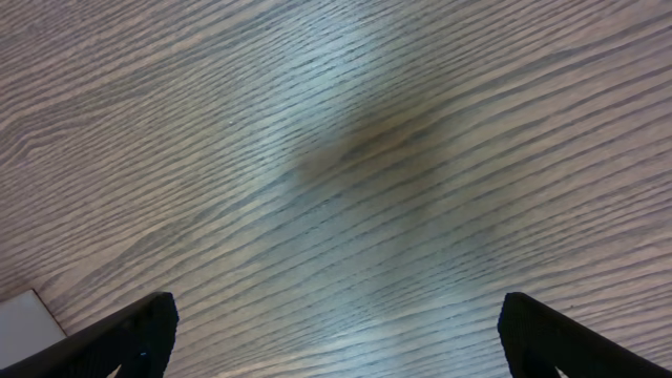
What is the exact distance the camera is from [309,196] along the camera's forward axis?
8.52 inches

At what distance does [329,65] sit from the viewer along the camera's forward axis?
0.20 m

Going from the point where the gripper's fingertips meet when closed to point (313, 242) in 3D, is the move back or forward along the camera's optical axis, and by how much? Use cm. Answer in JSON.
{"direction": "forward", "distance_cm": 12.9}

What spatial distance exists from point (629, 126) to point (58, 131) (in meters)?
0.35

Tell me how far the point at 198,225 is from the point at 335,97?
0.404 feet

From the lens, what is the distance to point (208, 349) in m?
0.25

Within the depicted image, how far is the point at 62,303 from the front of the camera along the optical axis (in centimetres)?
25.2

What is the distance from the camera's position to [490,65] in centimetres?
18.9

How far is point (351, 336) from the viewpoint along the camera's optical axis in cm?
24.0

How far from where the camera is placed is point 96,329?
0.07 metres

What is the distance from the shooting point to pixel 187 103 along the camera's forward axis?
207 millimetres

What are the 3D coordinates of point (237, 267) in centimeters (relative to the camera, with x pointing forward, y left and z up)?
(23.3, 6.5, -5.5)

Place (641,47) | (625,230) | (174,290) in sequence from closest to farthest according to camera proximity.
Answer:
(641,47) → (625,230) → (174,290)

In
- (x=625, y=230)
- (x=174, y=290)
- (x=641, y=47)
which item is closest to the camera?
(x=641, y=47)

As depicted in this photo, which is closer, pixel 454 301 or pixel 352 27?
pixel 352 27

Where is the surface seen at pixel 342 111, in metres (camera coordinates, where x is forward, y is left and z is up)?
(0.201, -0.006, 0.045)

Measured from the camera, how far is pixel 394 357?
0.24 metres

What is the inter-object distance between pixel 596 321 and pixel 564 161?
0.11 meters

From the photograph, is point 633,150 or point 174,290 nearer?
point 633,150

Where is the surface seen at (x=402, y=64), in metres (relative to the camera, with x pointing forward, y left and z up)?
(0.192, -0.039, 0.070)

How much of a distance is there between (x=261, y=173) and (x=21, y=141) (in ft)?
0.53

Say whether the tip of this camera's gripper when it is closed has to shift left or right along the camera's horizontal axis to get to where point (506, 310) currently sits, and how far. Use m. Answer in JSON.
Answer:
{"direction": "right", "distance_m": 0.047}

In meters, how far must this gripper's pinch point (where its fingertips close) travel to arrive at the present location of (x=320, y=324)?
0.16

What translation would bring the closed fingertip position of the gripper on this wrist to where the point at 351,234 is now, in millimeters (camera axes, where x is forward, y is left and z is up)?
(126, -12, 4)

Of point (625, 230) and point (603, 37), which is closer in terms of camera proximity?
point (603, 37)

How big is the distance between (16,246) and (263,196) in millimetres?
188

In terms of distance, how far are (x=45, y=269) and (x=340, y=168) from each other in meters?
0.23
